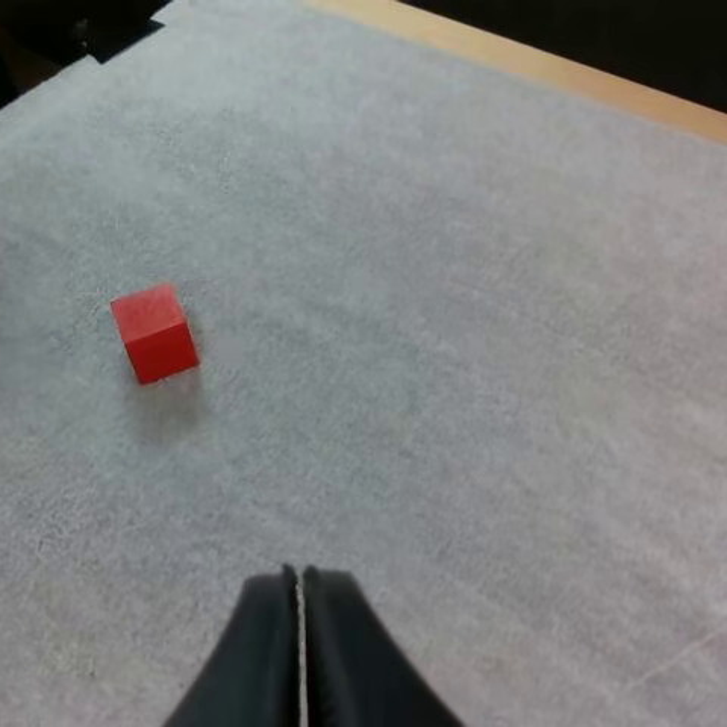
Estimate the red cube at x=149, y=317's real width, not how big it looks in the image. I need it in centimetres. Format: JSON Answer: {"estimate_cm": 3.8}
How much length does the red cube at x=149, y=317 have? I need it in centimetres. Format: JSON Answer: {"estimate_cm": 5.3}
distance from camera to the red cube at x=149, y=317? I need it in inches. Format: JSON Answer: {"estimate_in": 21.5}
